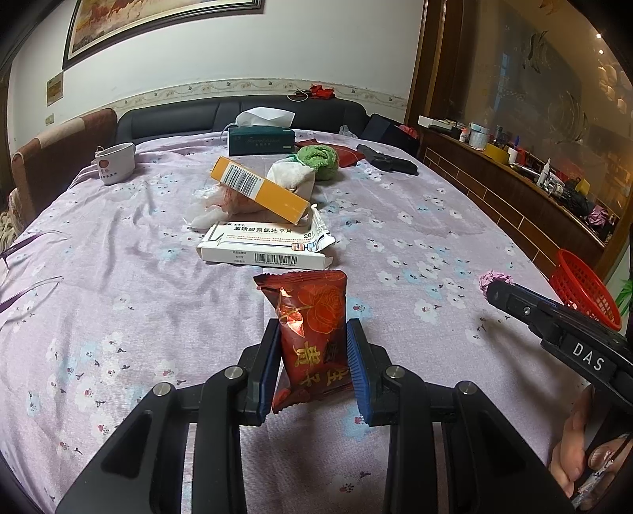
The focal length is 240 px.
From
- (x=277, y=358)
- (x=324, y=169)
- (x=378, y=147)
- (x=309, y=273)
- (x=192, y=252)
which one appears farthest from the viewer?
(x=378, y=147)

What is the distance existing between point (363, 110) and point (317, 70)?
455 mm

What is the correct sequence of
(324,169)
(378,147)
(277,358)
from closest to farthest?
1. (277,358)
2. (324,169)
3. (378,147)

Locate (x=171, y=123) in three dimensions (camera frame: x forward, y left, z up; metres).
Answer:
(1.191, 0.939, 0.917)

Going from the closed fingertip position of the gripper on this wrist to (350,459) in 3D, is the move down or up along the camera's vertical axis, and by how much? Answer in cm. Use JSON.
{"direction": "down", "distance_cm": 7.1}

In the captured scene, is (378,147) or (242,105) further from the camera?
(242,105)

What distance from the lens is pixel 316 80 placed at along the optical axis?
137.1 cm

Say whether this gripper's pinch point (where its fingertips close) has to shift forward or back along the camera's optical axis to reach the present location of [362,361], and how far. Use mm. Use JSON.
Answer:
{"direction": "back", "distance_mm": 48}

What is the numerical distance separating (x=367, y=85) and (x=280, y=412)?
6.418ft

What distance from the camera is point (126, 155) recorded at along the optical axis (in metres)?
0.326

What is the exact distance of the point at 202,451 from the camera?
42 mm

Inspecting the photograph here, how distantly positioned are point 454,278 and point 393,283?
0.265 ft

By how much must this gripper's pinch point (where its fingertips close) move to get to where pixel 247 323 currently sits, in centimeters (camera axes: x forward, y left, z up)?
(3.3, 4.7, -0.7)

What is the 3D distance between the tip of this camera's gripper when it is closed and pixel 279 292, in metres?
0.032

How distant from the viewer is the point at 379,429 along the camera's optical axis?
0.372 ft

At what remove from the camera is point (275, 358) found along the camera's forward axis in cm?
9.2

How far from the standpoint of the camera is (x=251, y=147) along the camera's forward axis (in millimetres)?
461

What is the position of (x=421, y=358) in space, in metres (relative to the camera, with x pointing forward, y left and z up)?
(0.156, -0.077, -0.069)

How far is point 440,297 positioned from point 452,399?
165mm

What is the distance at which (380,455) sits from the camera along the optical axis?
10.0 centimetres

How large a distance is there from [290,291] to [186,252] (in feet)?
0.494

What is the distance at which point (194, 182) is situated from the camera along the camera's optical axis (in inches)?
13.34

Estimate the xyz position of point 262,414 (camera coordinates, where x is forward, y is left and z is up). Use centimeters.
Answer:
(6.5, 1.7, -4.8)

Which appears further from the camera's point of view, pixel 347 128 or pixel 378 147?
pixel 347 128

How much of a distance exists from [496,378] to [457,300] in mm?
89

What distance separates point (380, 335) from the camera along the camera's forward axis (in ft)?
0.558

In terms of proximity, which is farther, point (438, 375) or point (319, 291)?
point (438, 375)
